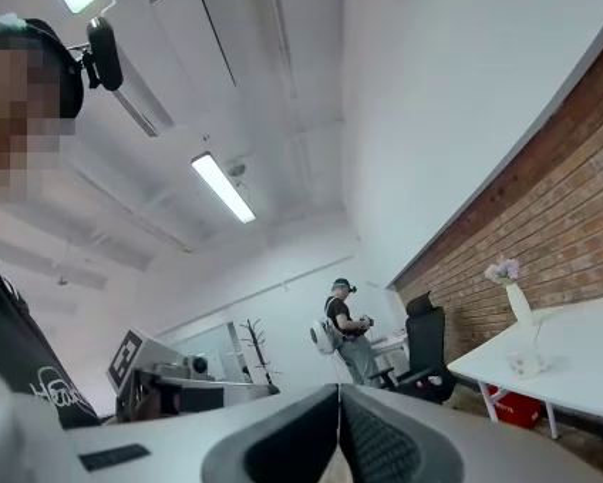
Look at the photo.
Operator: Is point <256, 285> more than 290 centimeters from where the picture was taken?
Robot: Yes
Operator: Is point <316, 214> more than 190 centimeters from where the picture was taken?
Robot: Yes
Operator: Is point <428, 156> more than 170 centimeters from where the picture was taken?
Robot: No
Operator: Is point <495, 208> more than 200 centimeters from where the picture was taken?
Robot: No
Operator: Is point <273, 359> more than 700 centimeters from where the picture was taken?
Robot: No
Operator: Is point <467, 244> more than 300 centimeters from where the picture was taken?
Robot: No
